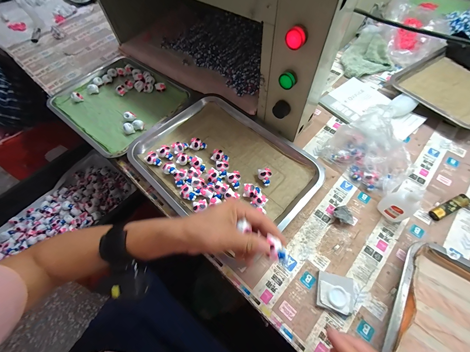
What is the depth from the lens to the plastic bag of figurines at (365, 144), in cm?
39.2
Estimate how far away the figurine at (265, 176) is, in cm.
41.2
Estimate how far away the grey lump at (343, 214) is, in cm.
37.5
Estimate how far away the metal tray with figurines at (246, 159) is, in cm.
43.1
